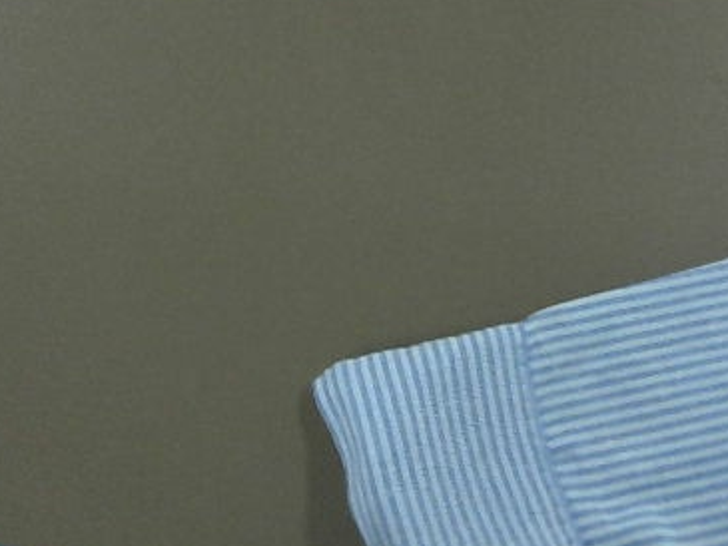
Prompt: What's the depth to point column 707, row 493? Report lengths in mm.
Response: 180

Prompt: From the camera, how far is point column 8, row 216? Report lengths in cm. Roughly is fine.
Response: 19

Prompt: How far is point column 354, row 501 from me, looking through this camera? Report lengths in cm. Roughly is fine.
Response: 18

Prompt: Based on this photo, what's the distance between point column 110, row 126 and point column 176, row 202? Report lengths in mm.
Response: 23

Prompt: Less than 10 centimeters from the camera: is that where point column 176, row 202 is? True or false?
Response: false

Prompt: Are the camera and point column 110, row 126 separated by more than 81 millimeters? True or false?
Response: true

